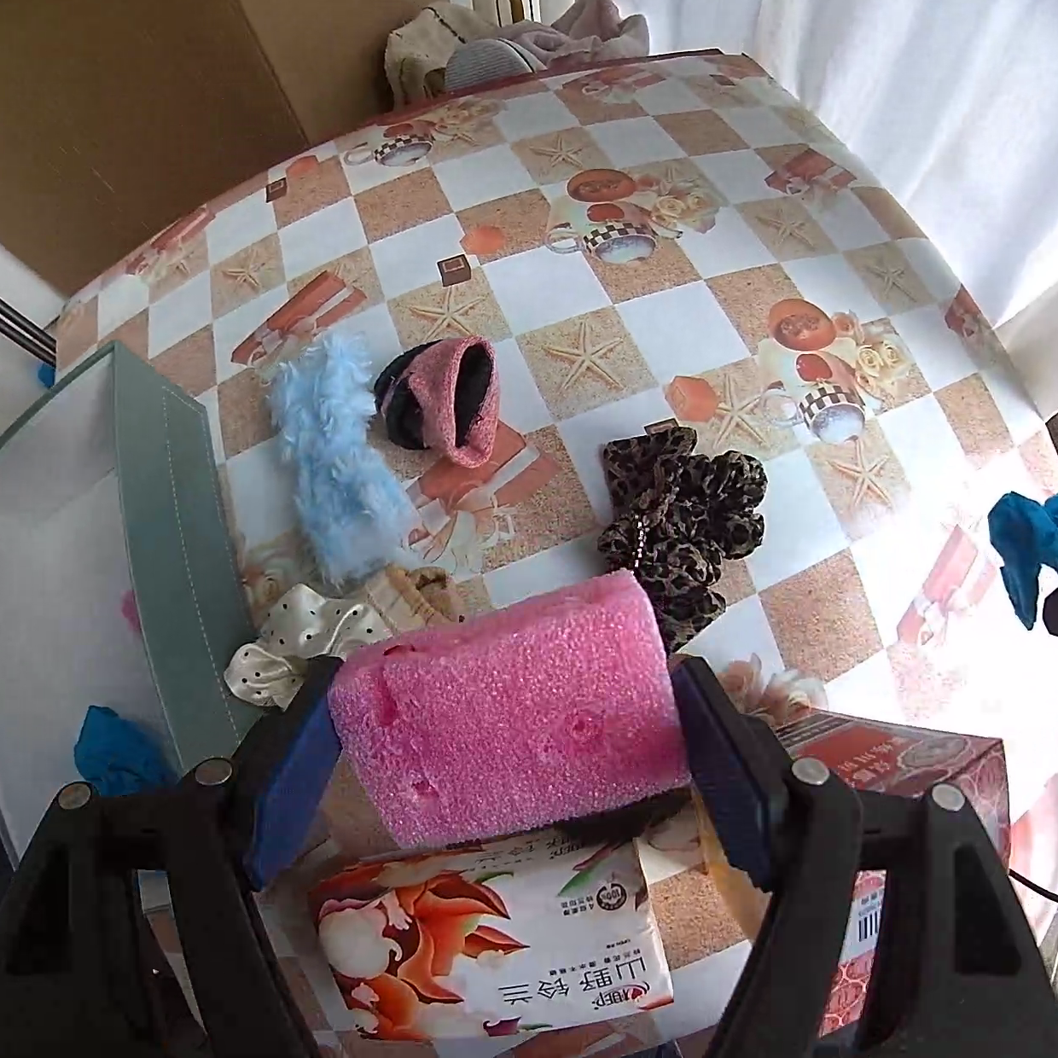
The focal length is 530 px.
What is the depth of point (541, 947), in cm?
16.4
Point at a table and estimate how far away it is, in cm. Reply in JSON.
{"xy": [695, 342], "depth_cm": 28.5}
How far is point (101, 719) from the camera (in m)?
0.224
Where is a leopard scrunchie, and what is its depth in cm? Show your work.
Location: (687, 513)
Edge pixels: (677, 650), (686, 424)
Span in pixels = sqrt((686 - 677)**2 + (650 - 424)**2) = 226 px
Real span ~ 10.6 cm
Distance from the camera = focal length * real span / span in pixels = 530 * 10.6 / 226 = 24.9 cm
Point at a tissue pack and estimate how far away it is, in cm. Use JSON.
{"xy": [499, 939], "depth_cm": 16.6}
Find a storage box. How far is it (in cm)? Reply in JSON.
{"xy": [98, 496], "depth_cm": 29.9}
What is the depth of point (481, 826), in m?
0.098
